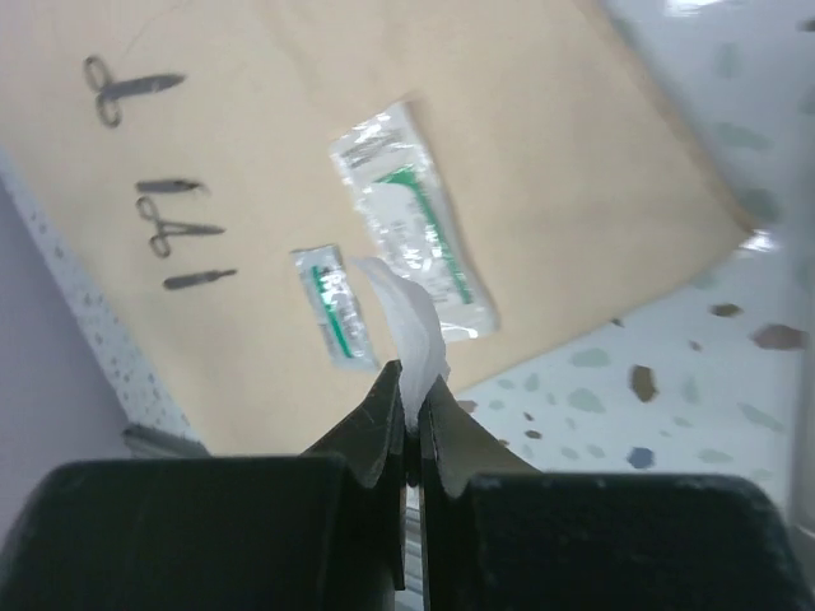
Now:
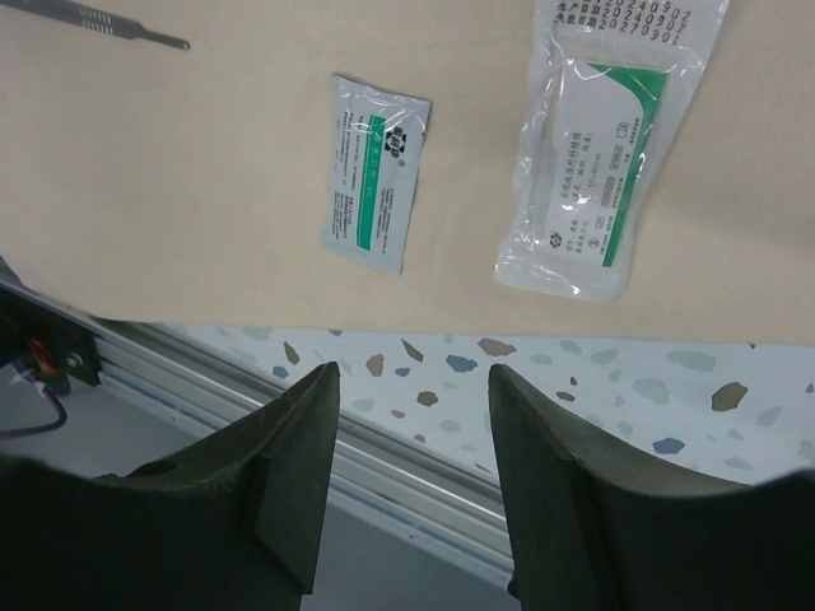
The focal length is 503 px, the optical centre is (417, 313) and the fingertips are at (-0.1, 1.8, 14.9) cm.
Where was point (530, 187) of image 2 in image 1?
[398, 269]
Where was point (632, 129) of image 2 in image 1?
[416, 204]
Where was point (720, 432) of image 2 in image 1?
[667, 424]
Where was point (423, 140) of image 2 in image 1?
[343, 268]
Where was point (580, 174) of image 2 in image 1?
[411, 247]
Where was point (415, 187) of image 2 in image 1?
[356, 301]
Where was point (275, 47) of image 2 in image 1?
[264, 251]
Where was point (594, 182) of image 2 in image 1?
[421, 248]
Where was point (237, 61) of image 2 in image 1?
[255, 267]
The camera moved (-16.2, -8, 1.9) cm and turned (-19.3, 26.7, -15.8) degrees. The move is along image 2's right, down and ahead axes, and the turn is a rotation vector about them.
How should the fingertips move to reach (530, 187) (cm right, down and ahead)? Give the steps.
In image 1: (398, 269)
Lens distortion: small
Without the rotation = (398, 269) rotated by (19.3, -26.7, 15.8) degrees = (170, 22)
Shift in x = 170 - 530 = -360 px
Pixels from centre = 170 - 417 = -247 px
Depth = (focal length * move right - pixels from centre * move ahead) / shift = (503 * (-16.2) - (-247) * 1.9) / (-360) = (-8148.6 - (-469.3)) / (-360) = -7679.3 / (-360) = 21.3 cm
Right of the camera = (x - centre x) * depth / focal length = (530 - 417) * 21.3 / 503 = 4.8 cm
Down from the camera = (y - centre y) * depth / focal length = (187 - 313) * 21.3 / 503 = -5.3 cm
Offset = (right, down, depth) - fingertips = (4.8, -5.3, 21.3) - (-0.1, 1.8, 14.9) = (4.9, -7.1, 6.4) cm
Would the fingertips close on that exact spot? no
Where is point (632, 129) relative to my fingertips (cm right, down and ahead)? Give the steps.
In image 1: (416, 204)
Lens distortion: small
Without the rotation = (416, 204) rotated by (19.3, -26.7, 15.8) degrees = (212, -55)
Shift in x = 212 - 632 = -420 px
Pixels from centre = 212 - 417 = -205 px
Depth = (focal length * move right - pixels from centre * move ahead) / shift = (503 * (-16.2) - (-205) * 1.9) / (-420) = (-8148.6 - (-389.5)) / (-420) = -7759.1 / (-420) = 18.5 cm
Right of the camera ≈ 8.0 cm
Down from the camera ≈ -6.9 cm
Offset = (right, down, depth) - fingertips = (8.0, -6.9, 18.5) - (-0.1, 1.8, 14.9) = (8.1, -8.7, 3.6) cm
Would the fingertips close on that exact spot? no
